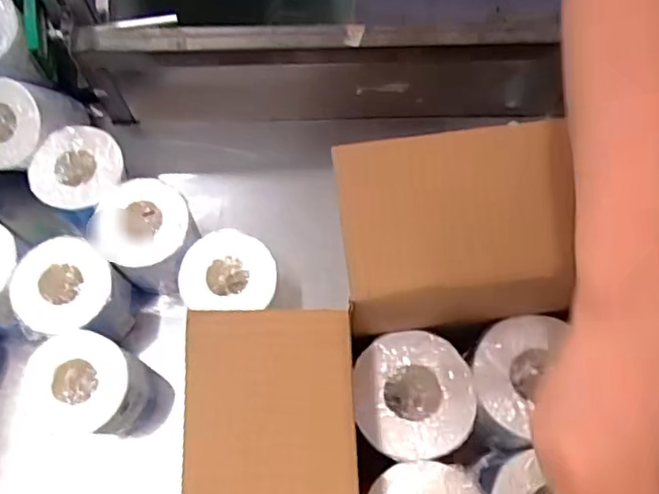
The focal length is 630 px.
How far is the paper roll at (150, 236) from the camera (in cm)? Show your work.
Edges: (92, 214), (177, 292)
Physical span ~ 12.6 cm
Span in the image = sqrt((177 - 92)**2 + (292 - 214)**2) = 115 px
Distance from the camera = focal length * physical span / span in the image = 630 * 12.6 / 115 = 69.0 cm
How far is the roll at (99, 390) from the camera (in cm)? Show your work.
Edges: (23, 389), (173, 390)
Physical span ~ 15.9 cm
Span in the image = sqrt((173 - 23)**2 + (390 - 389)**2) = 150 px
Distance from the camera = focal length * physical span / span in the image = 630 * 15.9 / 150 = 66.8 cm
